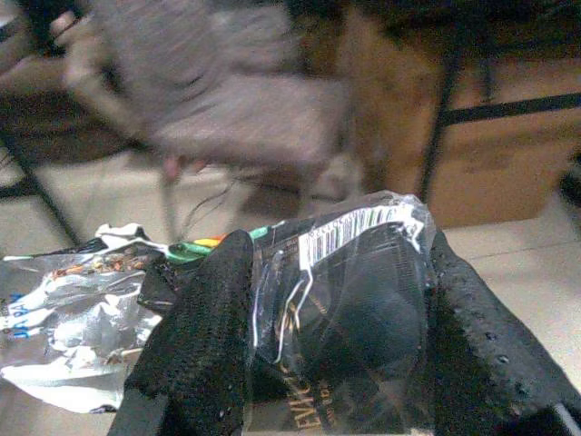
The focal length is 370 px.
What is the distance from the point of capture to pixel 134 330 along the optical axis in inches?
4.02

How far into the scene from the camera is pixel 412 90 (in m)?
0.85

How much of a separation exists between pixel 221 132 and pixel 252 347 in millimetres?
808

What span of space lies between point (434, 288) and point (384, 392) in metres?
0.02

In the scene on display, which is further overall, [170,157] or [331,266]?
[170,157]

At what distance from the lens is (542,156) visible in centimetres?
99.0

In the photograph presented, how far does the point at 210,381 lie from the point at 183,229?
119.0 centimetres

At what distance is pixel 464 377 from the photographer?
0.06 m

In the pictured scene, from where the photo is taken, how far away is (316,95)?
92.2cm

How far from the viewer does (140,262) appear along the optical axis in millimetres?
111

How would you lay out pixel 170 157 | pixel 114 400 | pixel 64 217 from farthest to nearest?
pixel 170 157 > pixel 64 217 > pixel 114 400

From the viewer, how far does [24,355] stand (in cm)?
10.3

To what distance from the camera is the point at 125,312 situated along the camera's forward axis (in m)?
0.10

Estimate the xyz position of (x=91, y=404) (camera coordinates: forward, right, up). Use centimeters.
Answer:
(10.1, -5.6, -5.1)

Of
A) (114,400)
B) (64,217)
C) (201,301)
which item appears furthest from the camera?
(64,217)

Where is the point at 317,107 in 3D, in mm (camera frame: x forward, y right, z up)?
(883, 54, 265)

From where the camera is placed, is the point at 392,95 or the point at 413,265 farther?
the point at 392,95

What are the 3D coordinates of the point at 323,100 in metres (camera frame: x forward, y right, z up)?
(0.905, 0.071, 0.290)

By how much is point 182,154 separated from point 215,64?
1.018ft

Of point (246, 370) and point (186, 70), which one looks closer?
point (246, 370)

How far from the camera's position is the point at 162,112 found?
34.58 inches

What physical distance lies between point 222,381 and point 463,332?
0.04 metres

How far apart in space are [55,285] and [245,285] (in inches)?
2.60
